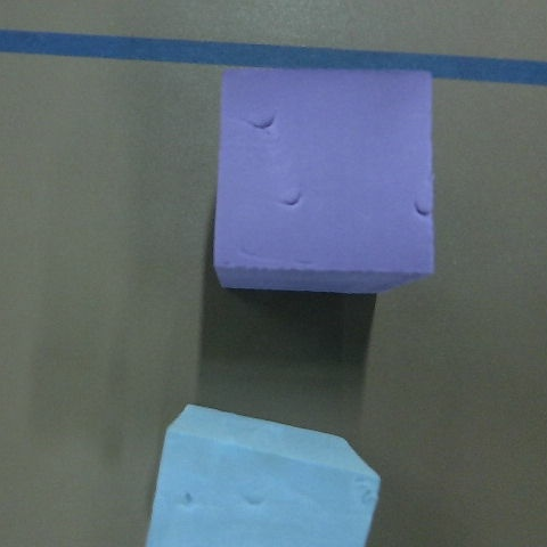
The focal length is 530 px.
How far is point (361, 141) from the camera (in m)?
0.15
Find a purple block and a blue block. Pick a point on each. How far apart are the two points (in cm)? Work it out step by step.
Purple block: at (325, 187), depth ~ 15.0 cm
Blue block: at (243, 481), depth ~ 14.4 cm
Gap in the image plane ~ 8.5 cm
Depth gap = 15.0 - 14.4 = 0.6 cm
Straight-line distance = sqrt(gap in the image plane**2 + depth gap**2) = sqrt(8.5**2 + 0.6**2) = 8.5 cm
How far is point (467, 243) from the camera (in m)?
0.20
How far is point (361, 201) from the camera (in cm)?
14.9
